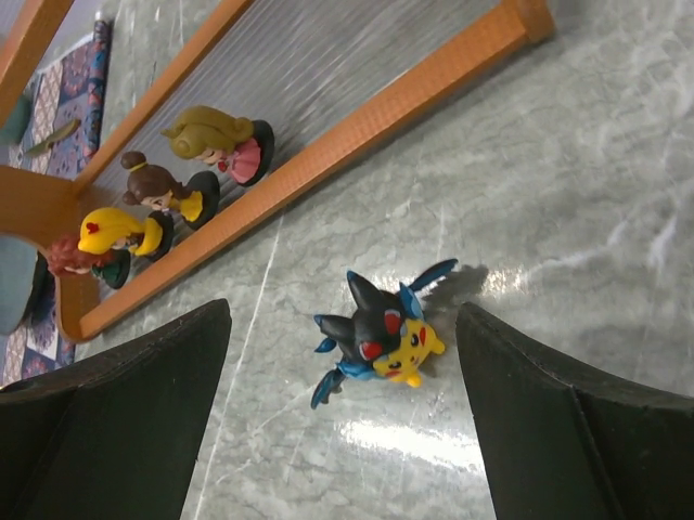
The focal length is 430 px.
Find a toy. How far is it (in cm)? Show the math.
Position in the image: (203, 134)
Edges: (177, 119), (270, 161)
Size in the image = √((270 - 177)² + (161 - 119)²) = 102 px
Actual size ≈ 6.0 cm
Distance from the camera = focal length · actual size / size in the image = 430 · 6.0 / 102 = 25.3 cm
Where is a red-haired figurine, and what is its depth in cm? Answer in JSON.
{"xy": [110, 265], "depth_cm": 38.0}
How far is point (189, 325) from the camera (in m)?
0.117
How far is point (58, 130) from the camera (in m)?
0.596
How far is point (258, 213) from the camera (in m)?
0.280
